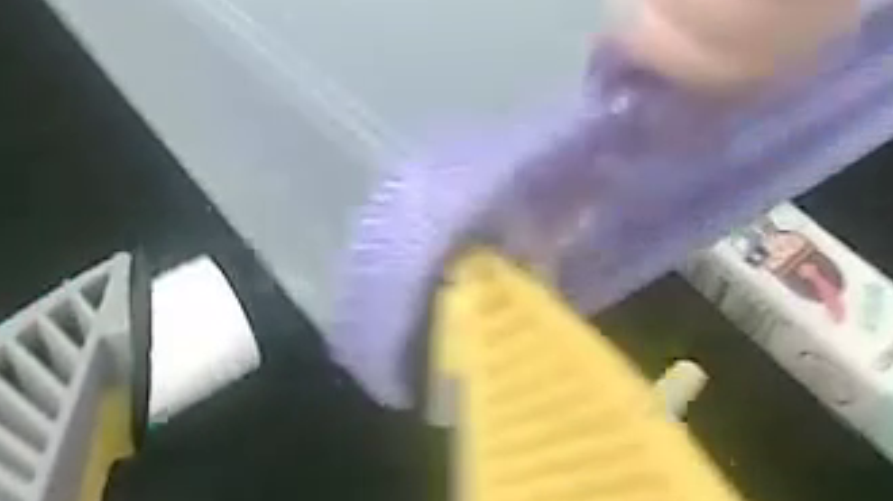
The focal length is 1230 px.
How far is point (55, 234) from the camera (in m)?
0.239
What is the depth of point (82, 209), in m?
0.243
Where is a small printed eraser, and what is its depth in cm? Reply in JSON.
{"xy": [810, 296], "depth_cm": 20.7}
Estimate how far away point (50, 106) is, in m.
0.260
